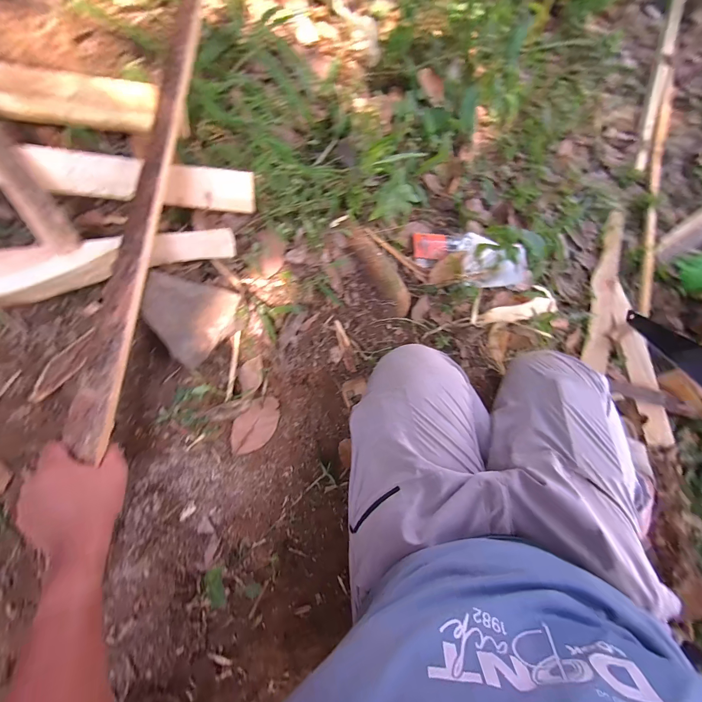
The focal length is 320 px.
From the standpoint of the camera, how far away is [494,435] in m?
0.551

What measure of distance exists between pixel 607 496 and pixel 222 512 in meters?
0.563

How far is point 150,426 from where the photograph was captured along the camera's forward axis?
48.0cm

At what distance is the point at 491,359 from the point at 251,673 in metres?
0.711

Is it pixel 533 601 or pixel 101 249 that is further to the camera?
pixel 101 249

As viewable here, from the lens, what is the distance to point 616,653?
235mm

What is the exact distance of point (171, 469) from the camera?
48.0 centimetres

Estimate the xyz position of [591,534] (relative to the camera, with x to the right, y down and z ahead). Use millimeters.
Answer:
(314, 240, 415)

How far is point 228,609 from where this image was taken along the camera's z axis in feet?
1.512

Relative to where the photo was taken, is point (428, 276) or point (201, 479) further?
point (428, 276)

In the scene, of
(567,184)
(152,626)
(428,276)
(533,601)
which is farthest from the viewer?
(567,184)

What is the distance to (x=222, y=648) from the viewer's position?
17.66 inches

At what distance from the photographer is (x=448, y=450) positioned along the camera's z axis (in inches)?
19.47

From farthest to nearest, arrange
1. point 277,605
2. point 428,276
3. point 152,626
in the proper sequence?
point 428,276 > point 277,605 > point 152,626

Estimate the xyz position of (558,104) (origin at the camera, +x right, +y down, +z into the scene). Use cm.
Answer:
(78.8, -93.5, 120.4)

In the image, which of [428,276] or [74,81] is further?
[428,276]

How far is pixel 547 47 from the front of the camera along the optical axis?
1.126 metres

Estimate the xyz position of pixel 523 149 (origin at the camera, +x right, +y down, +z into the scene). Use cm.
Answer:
(54.4, -63.4, 100.1)

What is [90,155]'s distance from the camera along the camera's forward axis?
0.452m

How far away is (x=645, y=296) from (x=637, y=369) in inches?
10.40

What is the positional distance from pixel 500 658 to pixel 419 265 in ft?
2.325

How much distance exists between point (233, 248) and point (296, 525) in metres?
0.468

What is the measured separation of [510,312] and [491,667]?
2.365ft
